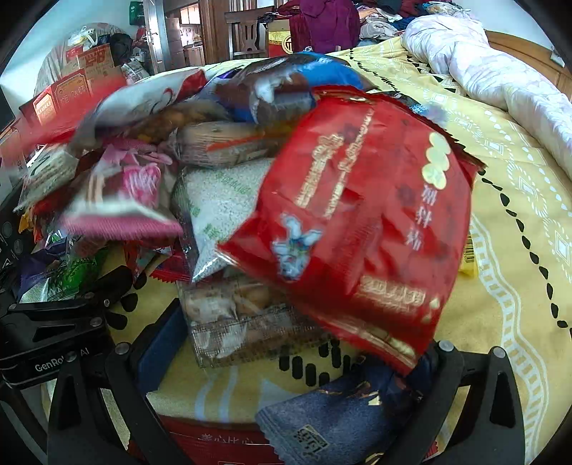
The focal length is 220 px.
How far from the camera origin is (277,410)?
0.208 ft

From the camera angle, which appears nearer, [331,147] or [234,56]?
[331,147]

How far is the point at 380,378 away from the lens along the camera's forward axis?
0.066 m

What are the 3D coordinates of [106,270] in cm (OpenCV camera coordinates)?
(-11.9, 2.2, 10.9)

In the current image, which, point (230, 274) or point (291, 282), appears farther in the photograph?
point (230, 274)

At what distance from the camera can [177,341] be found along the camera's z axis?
0.080 m

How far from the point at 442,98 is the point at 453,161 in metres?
0.489

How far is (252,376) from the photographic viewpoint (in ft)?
0.267

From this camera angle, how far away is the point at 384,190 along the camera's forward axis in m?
0.060

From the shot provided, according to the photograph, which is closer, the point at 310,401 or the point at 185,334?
the point at 310,401

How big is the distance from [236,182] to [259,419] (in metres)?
0.102

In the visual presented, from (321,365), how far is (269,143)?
0.365 feet

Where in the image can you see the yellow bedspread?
(507,186)

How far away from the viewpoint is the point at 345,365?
83mm

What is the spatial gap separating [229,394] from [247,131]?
0.420 ft

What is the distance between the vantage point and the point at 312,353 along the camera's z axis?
88 mm

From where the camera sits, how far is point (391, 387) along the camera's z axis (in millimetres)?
64

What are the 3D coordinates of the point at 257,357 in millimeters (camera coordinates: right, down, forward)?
(-12, 50, 81)
